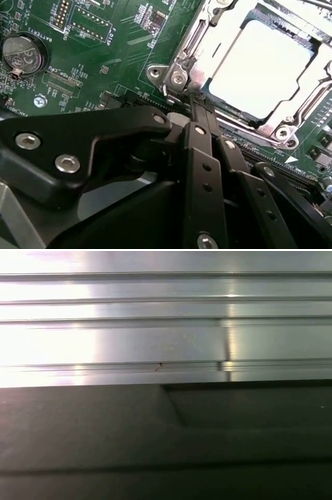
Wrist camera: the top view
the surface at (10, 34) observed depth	14.7cm
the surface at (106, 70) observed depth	15.3cm
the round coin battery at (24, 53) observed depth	14.6cm
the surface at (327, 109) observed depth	15.6cm
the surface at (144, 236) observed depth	6.7cm
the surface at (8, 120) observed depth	7.8cm
